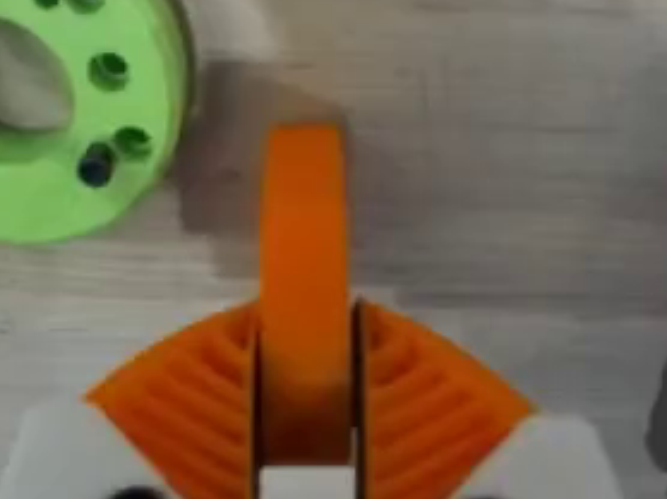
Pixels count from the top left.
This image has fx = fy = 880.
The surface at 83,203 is 0.020 m above the table.
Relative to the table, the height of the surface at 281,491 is 0.000 m.
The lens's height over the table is 0.222 m.
